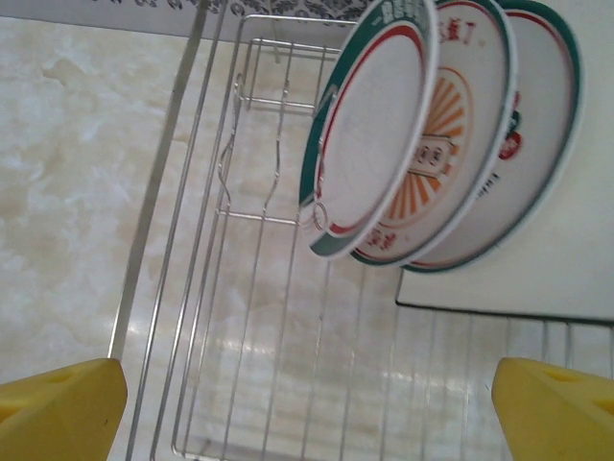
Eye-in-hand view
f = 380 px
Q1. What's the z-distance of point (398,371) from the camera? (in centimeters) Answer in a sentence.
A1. The distance from the camera to point (398,371) is 31.7 centimetres.

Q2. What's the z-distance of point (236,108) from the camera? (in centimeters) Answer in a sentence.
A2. The distance from the camera to point (236,108) is 37.0 centimetres.

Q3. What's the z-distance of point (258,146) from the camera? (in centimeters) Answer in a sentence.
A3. The distance from the camera to point (258,146) is 36.1 centimetres.

